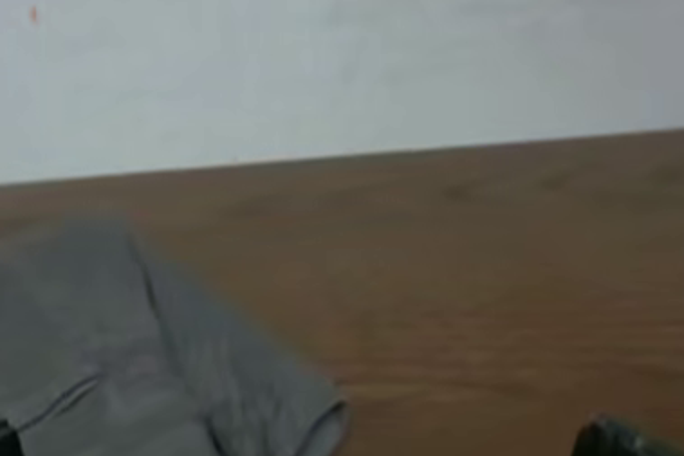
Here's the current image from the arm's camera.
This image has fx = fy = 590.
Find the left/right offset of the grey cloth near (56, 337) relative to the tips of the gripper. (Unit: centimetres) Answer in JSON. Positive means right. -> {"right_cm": -12.1}
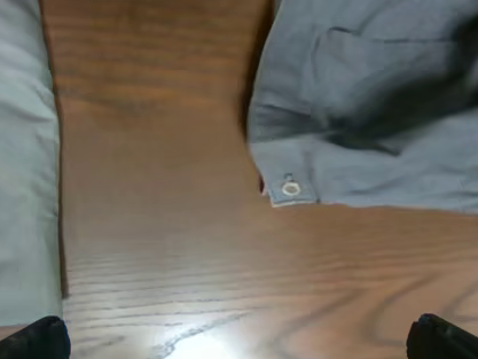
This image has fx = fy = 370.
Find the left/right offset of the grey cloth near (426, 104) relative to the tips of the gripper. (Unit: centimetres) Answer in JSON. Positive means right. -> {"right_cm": 16.4}
